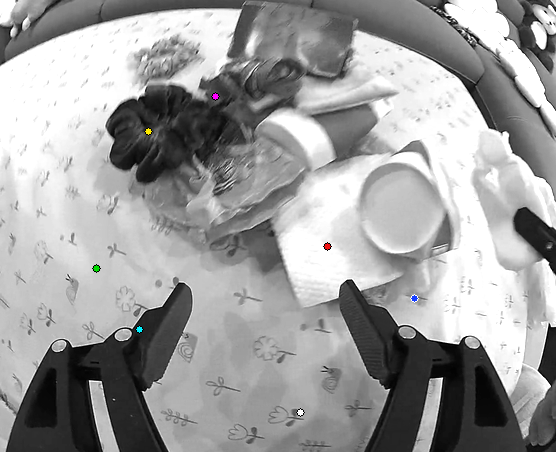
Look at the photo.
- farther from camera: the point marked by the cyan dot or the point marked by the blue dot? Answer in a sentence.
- Comparing the point marked by the blue dot and the point marked by the cyan dot, the more distant object is the point marked by the blue dot.
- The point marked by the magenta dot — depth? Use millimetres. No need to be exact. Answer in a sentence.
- From the look of it, the point marked by the magenta dot is 150 millimetres from the camera.
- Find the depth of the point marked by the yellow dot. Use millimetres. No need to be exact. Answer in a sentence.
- The point marked by the yellow dot is at a depth of 142 millimetres.
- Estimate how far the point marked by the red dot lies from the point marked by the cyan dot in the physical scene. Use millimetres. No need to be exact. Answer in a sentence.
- The straight-line distance between the point marked by the cyan dot and the point marked by the red dot is 106 millimetres.
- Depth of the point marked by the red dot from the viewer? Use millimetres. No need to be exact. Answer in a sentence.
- The distance from the camera to the point marked by the red dot comes out to 140 millimetres.
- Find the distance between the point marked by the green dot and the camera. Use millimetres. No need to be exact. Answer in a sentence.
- From where the picture was taken, the point marked by the green dot is about 140 millimetres away.
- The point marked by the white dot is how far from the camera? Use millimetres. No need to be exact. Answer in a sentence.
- From where the picture was taken, the point marked by the white dot is about 131 millimetres away.
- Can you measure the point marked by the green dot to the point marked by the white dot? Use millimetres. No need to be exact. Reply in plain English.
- Straight-line distance, the point marked by the green dot to the point marked by the white dot: 175 millimetres.
